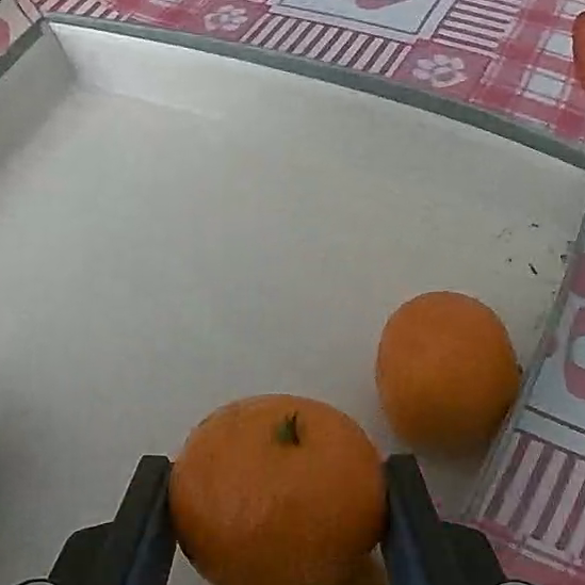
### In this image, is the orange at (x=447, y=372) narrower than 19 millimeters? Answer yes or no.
no

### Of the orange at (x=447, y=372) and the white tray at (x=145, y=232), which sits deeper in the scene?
the white tray

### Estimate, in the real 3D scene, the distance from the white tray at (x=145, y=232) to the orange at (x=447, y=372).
0.111 meters

